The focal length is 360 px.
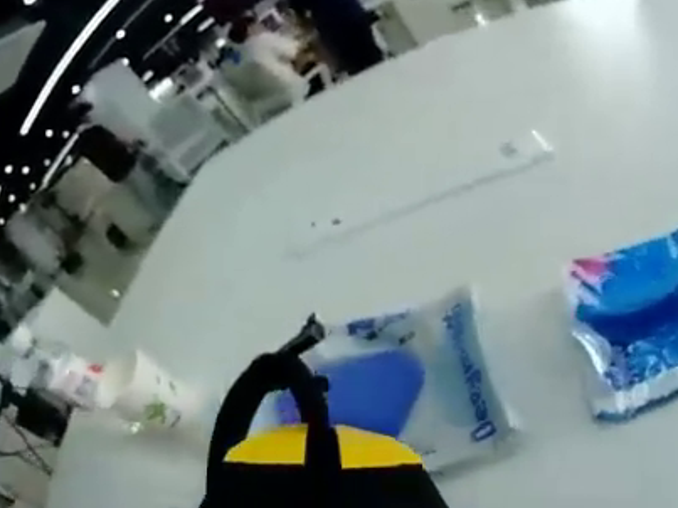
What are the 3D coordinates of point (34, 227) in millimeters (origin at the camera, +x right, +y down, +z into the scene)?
(-4153, -426, 3569)

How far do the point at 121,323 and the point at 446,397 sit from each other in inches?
22.88

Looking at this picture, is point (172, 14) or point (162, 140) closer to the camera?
point (162, 140)

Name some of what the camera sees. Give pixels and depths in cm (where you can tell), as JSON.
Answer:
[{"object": "packet", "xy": [439, 381], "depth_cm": 19.6}, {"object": "long white strip", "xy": [424, 192], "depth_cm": 34.6}, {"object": "cable", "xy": [310, 333]}]

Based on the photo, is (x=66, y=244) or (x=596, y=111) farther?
(x=66, y=244)

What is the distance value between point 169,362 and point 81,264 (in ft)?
16.264

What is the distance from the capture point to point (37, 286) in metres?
3.500

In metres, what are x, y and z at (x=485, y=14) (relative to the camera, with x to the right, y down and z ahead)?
(1.301, -2.112, 2.422)

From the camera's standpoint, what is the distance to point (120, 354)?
47.0cm

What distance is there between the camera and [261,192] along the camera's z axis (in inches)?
22.55

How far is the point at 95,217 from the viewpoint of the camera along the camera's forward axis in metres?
3.975

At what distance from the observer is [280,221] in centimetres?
46.4

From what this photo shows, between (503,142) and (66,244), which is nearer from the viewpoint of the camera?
(503,142)

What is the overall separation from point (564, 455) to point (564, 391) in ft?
0.121

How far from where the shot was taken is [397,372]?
0.698ft

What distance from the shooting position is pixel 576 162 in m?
0.262

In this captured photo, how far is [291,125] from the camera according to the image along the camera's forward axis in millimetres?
774

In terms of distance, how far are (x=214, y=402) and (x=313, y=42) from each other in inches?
99.63
